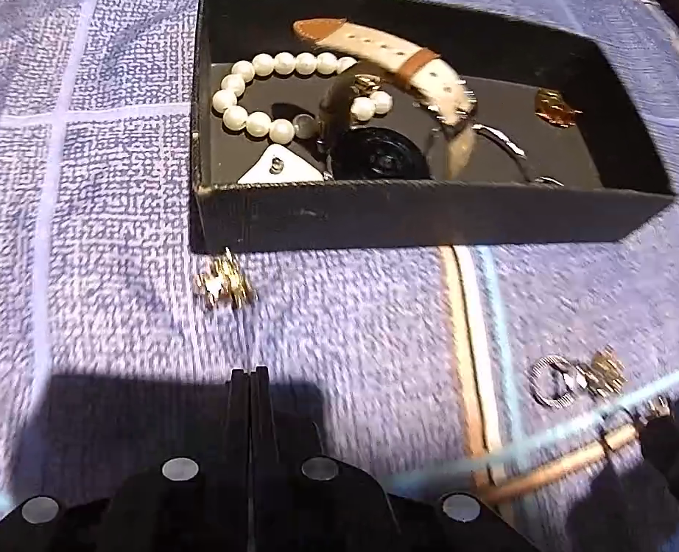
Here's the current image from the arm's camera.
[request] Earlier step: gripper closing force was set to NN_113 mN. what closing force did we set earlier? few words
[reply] NN_113 mN
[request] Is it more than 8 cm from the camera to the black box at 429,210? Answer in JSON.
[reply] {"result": true}
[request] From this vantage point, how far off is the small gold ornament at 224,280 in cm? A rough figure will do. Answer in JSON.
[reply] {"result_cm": 14}
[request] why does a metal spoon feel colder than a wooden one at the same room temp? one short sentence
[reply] Metal conducts heat away from your hand faster than wood does.
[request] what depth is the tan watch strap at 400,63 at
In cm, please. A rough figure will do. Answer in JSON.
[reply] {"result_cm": 12}
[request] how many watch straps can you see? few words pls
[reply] one watch strap
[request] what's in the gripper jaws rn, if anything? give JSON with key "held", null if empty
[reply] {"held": null}
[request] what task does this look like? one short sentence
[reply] It looks like small jewelry pieces are being sorted into or out of a black box.
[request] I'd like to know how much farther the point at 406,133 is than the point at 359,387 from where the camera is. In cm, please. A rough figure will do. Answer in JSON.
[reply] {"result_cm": 4}
